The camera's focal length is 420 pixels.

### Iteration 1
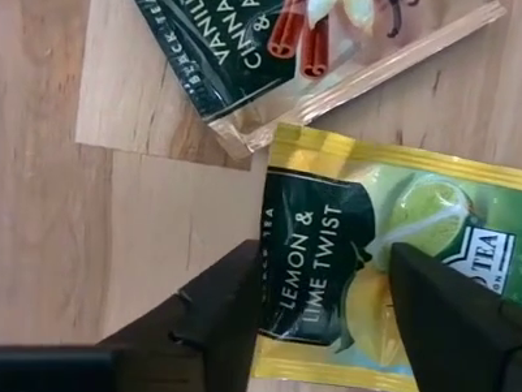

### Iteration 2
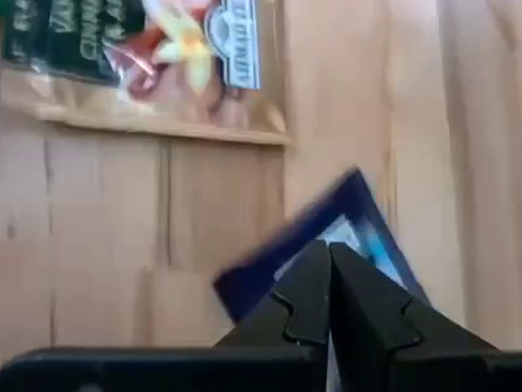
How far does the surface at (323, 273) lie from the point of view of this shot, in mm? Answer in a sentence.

The distance between the camera and the surface at (323, 273) comes out to 85 millimetres.

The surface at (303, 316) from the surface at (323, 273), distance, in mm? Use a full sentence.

The surface at (303, 316) and the surface at (323, 273) sit about 20 millimetres from each other.

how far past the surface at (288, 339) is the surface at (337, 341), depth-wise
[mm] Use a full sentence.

Subtracting the depth of the surface at (288, 339) from that of the surface at (337, 341) gives 28 millimetres.

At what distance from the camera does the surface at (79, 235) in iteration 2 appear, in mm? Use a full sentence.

Looking through the camera, the surface at (79, 235) in iteration 2 is about 154 millimetres away.

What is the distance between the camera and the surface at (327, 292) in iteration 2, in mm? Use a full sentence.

From where the picture was taken, the surface at (327, 292) in iteration 2 is about 76 millimetres away.

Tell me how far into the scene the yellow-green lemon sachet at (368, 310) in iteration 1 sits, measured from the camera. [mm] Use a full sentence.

From where the picture was taken, the yellow-green lemon sachet at (368, 310) in iteration 1 is about 100 millimetres away.

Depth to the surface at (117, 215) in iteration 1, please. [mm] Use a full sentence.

The picture puts the surface at (117, 215) in iteration 1 at a depth of 100 millimetres.

